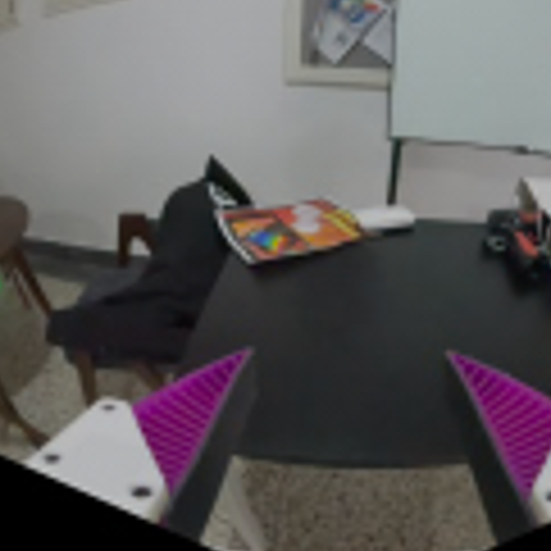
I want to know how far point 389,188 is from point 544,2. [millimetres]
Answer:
804
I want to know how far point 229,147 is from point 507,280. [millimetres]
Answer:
1282
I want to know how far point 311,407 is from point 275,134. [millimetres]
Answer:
1303
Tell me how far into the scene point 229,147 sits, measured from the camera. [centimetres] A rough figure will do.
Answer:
162
